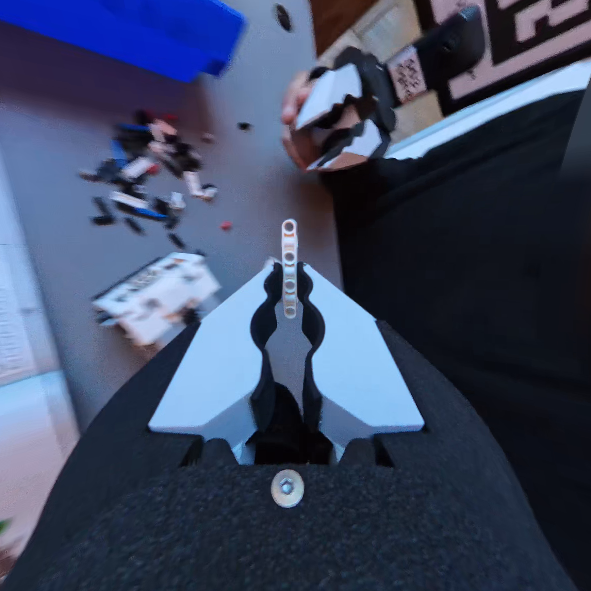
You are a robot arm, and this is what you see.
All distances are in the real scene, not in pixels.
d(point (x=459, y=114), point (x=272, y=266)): 203.7 centimetres
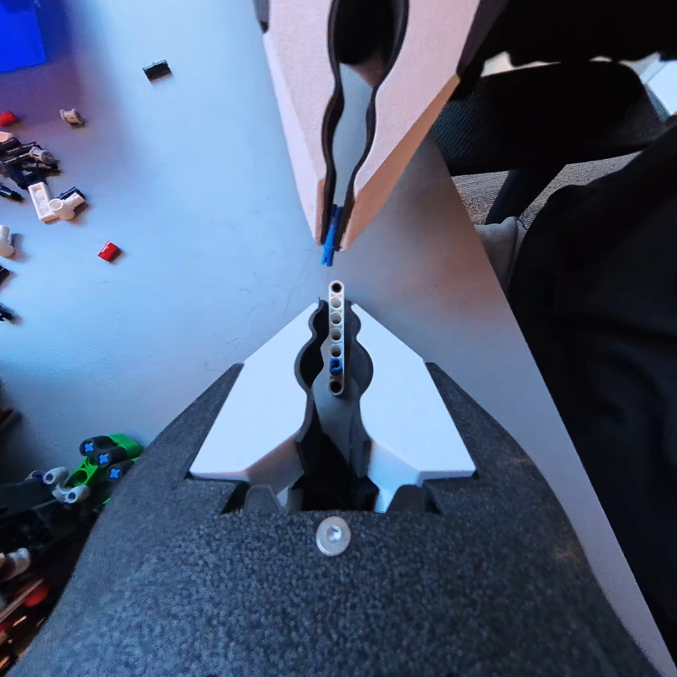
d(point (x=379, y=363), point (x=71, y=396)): 15.1 centimetres
